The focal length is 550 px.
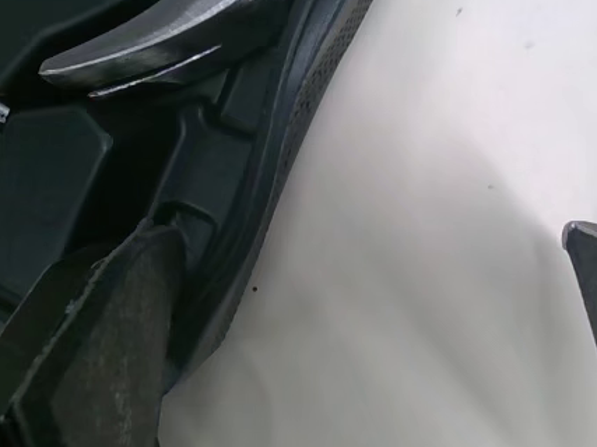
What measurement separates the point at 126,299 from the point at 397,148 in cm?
7.5

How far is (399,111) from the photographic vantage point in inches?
4.99

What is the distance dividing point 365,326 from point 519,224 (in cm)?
4.1

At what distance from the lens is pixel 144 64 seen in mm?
96

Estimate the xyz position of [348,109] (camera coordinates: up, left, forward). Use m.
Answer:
(0.027, -0.012, 0.129)

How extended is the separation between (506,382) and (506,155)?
50mm

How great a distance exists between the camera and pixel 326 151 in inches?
5.09

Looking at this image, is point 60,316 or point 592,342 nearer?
point 60,316

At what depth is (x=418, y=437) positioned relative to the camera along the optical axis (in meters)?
0.121

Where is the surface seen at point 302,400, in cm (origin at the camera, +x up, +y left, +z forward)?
(-4.0, -0.1, 12.7)

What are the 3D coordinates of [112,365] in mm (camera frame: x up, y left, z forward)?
(-17, 22, 69)

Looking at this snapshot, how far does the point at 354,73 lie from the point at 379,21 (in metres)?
0.014

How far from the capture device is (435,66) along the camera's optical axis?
126mm

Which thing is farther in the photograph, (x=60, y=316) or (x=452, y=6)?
(x=452, y=6)

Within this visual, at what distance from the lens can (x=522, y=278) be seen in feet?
0.388

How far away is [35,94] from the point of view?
0.100 metres

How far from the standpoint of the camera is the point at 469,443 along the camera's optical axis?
119 mm

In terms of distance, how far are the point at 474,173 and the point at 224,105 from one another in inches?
2.26

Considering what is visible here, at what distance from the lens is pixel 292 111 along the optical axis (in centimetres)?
10.1

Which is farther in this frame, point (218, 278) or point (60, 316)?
point (218, 278)

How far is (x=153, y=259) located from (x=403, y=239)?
0.061 m
